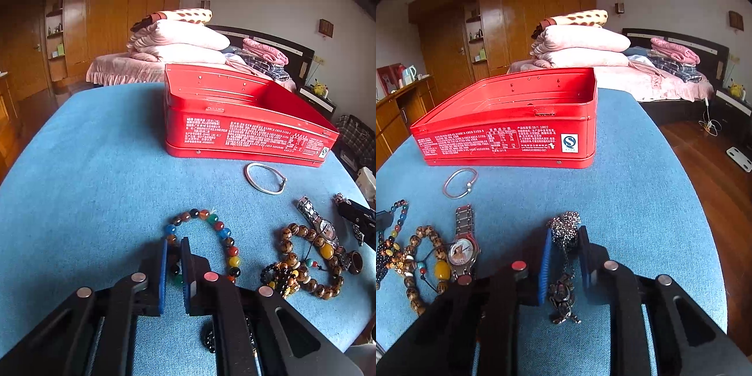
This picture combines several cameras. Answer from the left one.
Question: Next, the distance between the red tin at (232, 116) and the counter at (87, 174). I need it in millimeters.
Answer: About 157 mm, straight-line.

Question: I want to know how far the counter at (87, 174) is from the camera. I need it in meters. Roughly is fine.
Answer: Roughly 0.16 m from the viewpoint.

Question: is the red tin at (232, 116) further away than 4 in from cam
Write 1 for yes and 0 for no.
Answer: 1

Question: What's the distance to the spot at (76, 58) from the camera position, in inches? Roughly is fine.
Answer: Roughly 78 in.

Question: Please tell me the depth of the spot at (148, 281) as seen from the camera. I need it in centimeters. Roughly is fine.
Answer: I'd estimate 7 cm.

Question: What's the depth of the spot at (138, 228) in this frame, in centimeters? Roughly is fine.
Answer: It's about 13 cm away.

